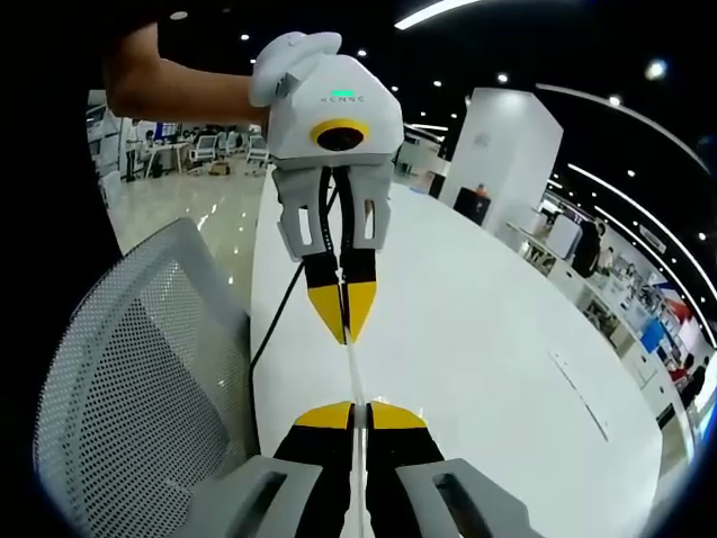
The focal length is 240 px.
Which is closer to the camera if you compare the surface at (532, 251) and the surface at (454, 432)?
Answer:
surface at (454, 432)
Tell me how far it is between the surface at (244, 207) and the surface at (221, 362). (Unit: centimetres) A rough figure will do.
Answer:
297
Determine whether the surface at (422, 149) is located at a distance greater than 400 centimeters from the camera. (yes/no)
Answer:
Yes.
